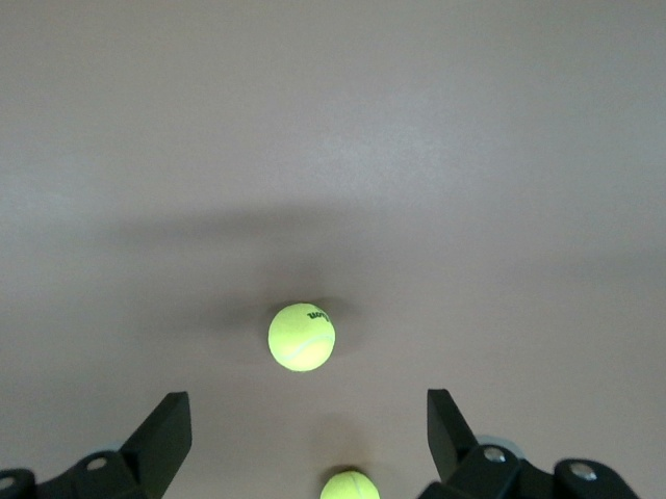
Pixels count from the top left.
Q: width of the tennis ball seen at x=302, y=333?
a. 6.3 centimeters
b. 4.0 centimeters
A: a. 6.3 centimeters
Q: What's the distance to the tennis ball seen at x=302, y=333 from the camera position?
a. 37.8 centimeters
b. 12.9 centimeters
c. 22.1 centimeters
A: a. 37.8 centimeters
